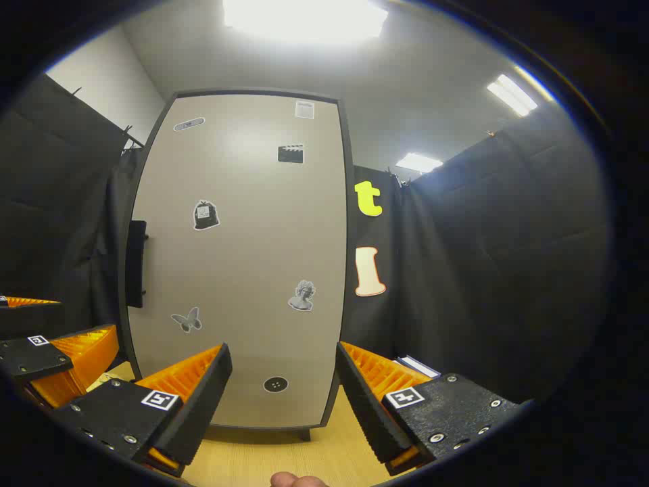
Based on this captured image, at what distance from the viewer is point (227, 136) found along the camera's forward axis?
1.012 ft

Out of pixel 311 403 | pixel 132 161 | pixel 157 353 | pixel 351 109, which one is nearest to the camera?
pixel 157 353

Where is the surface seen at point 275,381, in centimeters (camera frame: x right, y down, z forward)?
(-6.9, 26.0, 28.5)

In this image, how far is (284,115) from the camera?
342 mm

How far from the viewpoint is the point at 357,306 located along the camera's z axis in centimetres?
107.9

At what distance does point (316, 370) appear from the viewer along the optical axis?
30.7 cm

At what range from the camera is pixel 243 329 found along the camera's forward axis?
28.3 centimetres

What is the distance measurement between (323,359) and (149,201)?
41.6 cm

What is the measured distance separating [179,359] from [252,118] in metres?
0.504

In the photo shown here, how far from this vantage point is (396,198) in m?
1.141

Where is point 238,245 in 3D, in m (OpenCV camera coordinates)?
(-0.124, 0.002, 0.296)

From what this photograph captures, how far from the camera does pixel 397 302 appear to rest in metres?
0.940

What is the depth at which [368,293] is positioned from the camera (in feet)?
3.495

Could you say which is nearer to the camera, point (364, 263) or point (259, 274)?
point (259, 274)

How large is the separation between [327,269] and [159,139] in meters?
0.408

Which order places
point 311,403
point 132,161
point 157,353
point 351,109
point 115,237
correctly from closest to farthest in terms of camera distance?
point 157,353, point 311,403, point 115,237, point 132,161, point 351,109

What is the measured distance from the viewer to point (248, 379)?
0.273 m

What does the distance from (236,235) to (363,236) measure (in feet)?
3.405

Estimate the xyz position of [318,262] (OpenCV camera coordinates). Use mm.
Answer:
(-9, 32, 325)

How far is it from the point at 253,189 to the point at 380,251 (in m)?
0.927

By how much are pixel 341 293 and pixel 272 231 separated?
15.3cm

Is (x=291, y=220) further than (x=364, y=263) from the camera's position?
No
